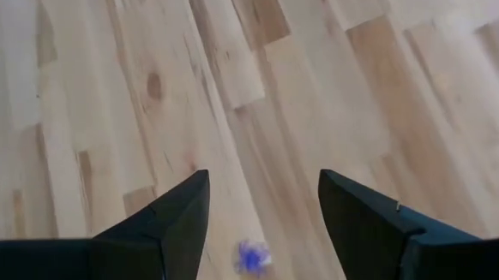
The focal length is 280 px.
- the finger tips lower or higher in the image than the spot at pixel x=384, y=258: higher
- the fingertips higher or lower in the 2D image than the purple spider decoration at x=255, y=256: higher
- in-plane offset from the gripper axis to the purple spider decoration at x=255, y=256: right: 1 mm, down: 133 mm
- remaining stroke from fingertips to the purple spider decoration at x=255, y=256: 96 mm
